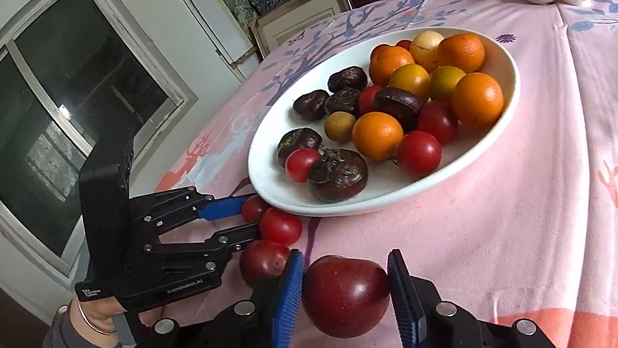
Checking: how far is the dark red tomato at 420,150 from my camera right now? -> 16.1cm
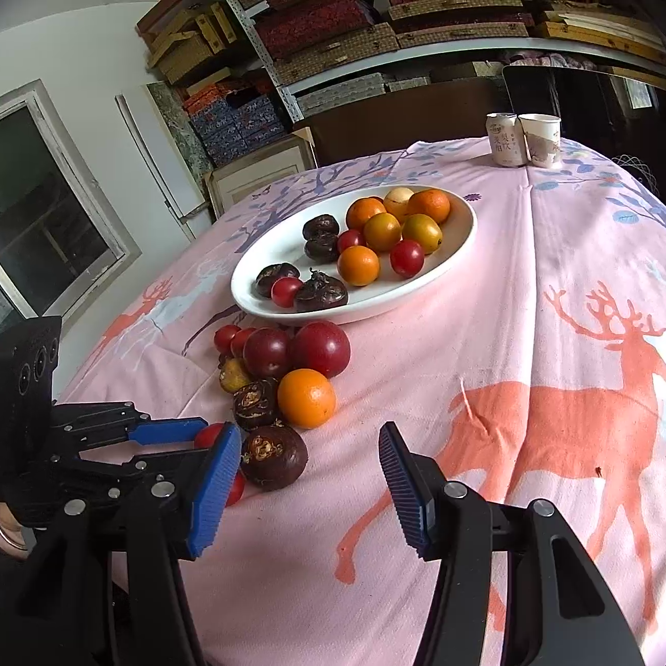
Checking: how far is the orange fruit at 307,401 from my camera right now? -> 17.8cm
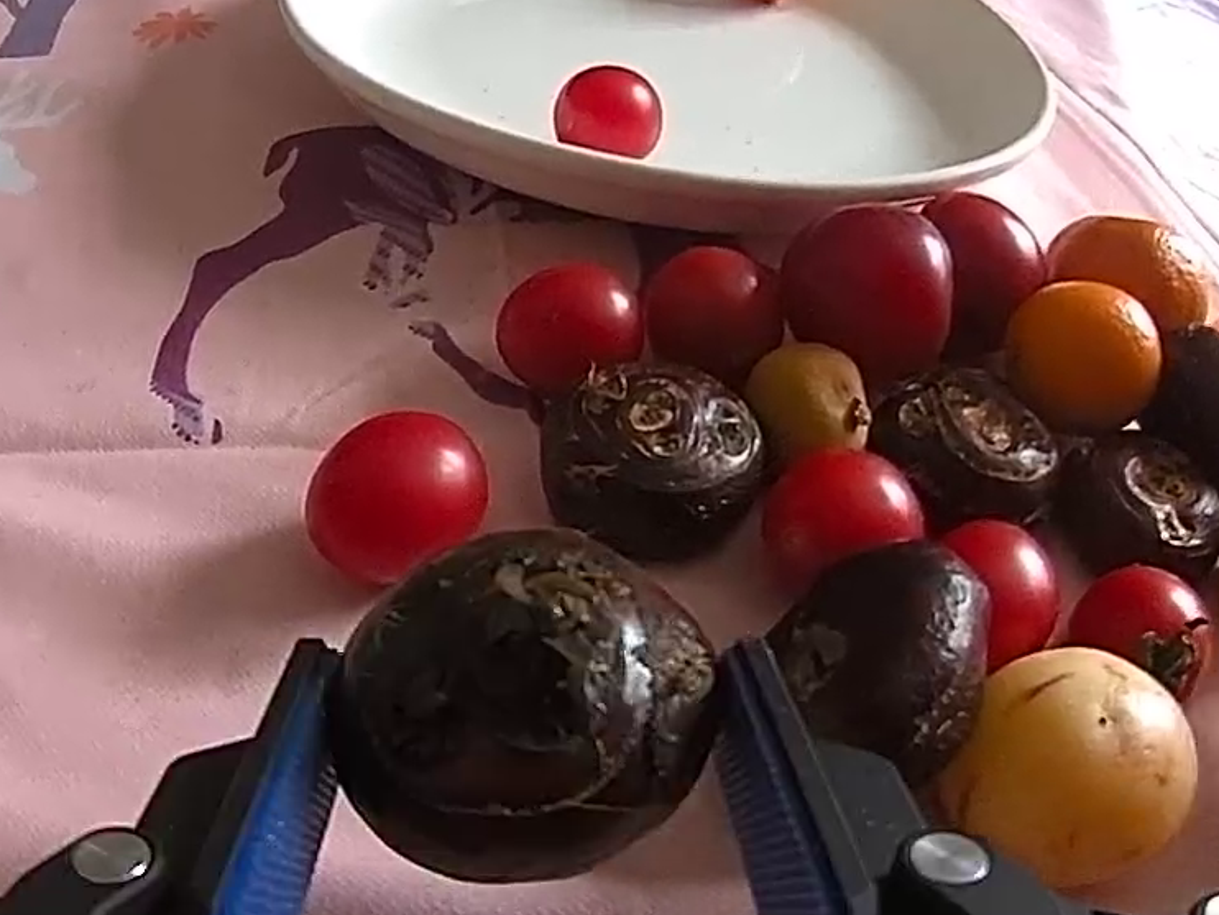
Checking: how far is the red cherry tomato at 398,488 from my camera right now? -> 16.7cm
